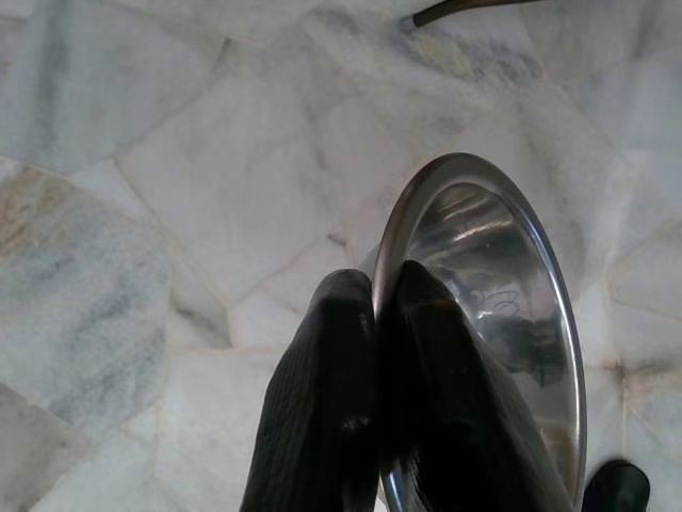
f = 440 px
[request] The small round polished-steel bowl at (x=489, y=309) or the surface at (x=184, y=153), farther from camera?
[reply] the surface at (x=184, y=153)
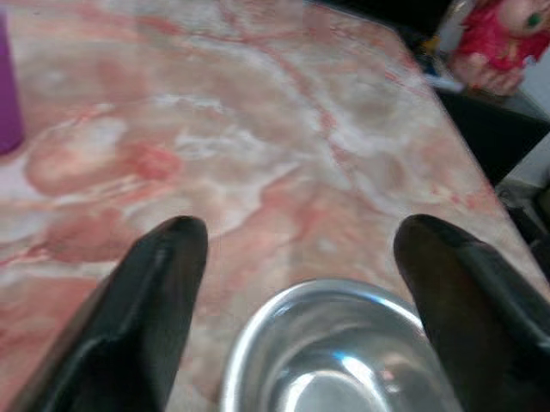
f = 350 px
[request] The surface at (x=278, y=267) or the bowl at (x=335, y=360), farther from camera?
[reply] the surface at (x=278, y=267)
